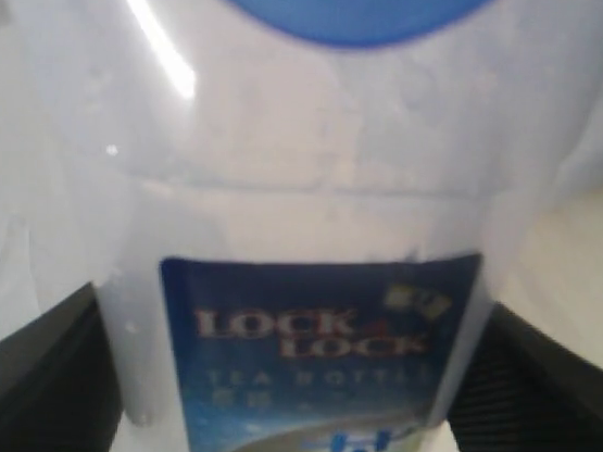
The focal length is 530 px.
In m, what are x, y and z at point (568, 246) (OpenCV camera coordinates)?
(0.071, 0.005, 0.144)

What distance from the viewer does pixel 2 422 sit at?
65mm

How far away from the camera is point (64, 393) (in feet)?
0.274

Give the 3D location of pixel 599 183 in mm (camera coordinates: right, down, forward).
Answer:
(70, -10, 127)

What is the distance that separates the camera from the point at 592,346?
0.157m

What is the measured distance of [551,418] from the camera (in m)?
0.074

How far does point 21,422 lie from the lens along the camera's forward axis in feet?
0.228

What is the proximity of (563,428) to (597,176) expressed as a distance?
7.6cm

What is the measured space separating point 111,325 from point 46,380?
0.081 feet

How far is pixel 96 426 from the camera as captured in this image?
0.320 ft

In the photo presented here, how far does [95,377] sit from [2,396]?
29 mm

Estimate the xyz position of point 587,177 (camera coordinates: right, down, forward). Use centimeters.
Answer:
(6.8, -1.2, 12.8)

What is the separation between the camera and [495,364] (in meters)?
0.092

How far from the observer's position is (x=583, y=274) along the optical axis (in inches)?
5.72

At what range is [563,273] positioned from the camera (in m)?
0.151

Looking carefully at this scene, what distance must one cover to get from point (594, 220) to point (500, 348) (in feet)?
0.204
